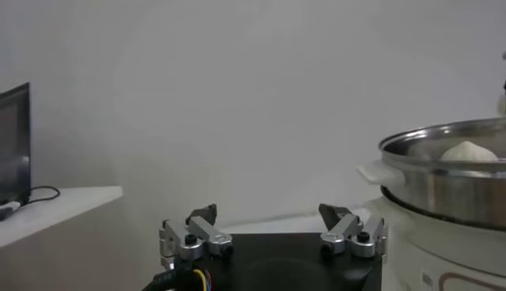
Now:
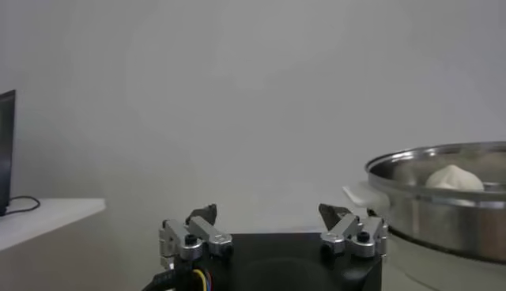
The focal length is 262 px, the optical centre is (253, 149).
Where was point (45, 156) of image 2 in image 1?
[60, 148]
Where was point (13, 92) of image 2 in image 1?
[27, 84]
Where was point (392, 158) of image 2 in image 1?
[406, 137]
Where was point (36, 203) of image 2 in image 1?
[56, 192]
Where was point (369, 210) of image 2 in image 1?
[383, 188]
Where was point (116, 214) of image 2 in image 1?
[131, 202]
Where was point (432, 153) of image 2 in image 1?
[446, 130]
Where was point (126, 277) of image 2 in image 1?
[143, 262]
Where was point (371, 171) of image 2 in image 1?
[385, 149]
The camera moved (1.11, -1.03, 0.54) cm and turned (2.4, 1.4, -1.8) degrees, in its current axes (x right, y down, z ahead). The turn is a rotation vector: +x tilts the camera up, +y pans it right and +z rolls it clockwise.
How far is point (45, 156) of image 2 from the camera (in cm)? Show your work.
Match in image 1: (60, 148)
Lens distortion: small
With the camera's turn undone = (60, 148) rotated by (-2.4, -1.4, 1.8) degrees = (50, 153)
Shift in x = 50 - 45 = 5 px, too small to triangulate
Estimated depth: about 77.8 cm
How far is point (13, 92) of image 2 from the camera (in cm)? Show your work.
Match in image 1: (27, 84)
Lens distortion: small
With the camera's turn undone = (27, 84) rotated by (-2.4, -1.4, 1.8) degrees = (20, 87)
Shift in x = 20 - 13 = 7 px, too small to triangulate
Estimated depth: about 59.0 cm
